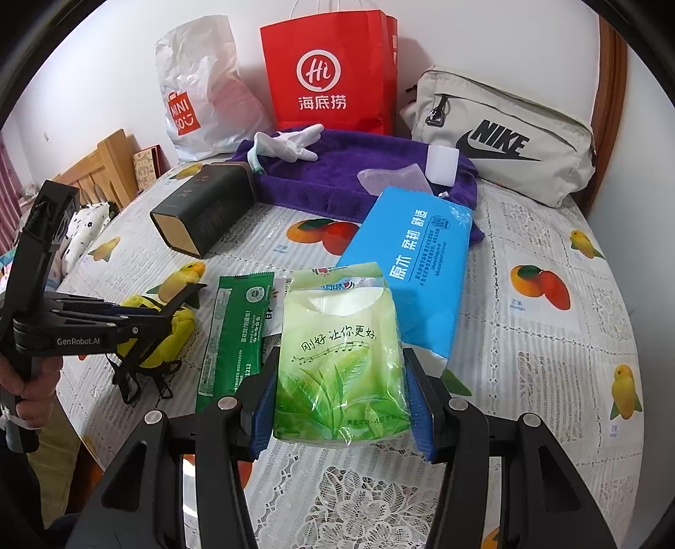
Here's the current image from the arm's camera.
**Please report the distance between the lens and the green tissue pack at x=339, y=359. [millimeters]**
99 millimeters

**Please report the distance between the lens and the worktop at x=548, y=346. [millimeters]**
177 millimeters

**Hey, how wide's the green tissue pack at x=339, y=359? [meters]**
0.050 meters

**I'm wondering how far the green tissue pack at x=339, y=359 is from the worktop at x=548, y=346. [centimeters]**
20.5 centimeters

